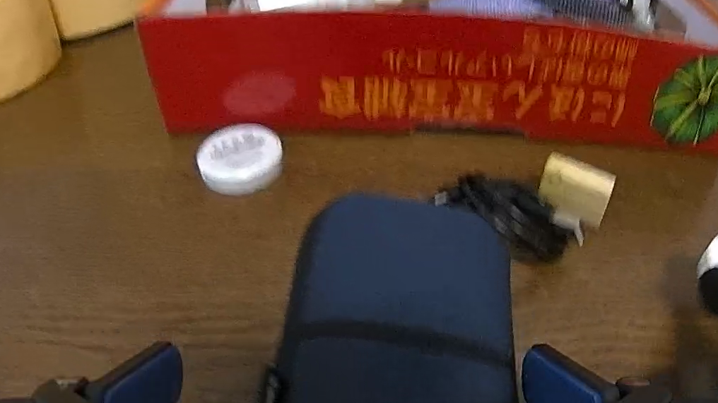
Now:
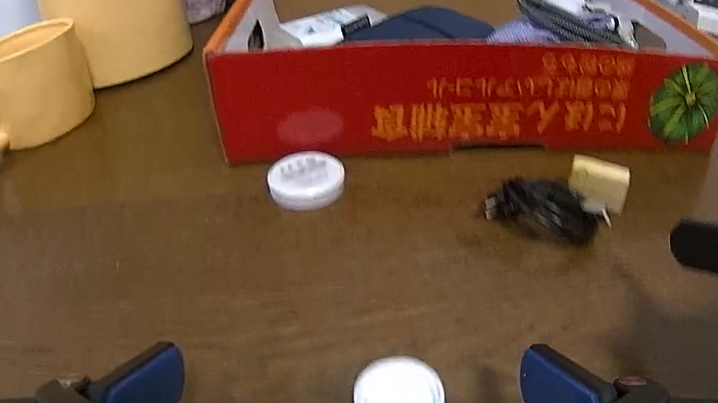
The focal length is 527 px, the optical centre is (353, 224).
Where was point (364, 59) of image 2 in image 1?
[313, 27]
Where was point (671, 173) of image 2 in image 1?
[671, 180]
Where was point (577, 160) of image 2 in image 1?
[552, 162]
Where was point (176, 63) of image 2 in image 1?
hidden
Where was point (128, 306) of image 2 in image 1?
[38, 292]
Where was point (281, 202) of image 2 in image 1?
[208, 182]
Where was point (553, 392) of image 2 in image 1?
on the gripper
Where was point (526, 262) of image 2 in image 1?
hidden
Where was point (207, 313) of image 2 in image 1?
[108, 308]
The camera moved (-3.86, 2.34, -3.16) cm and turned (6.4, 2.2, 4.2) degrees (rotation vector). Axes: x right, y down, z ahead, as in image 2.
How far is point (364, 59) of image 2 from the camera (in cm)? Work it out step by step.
Match in image 1: (313, 27)
Lens distortion: too large to triangulate
Depth by eye ~ 25.6 cm
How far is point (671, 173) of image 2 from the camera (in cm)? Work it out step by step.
Match in image 1: (671, 180)
Lens distortion: too large to triangulate
Depth by eye ~ 27.7 cm
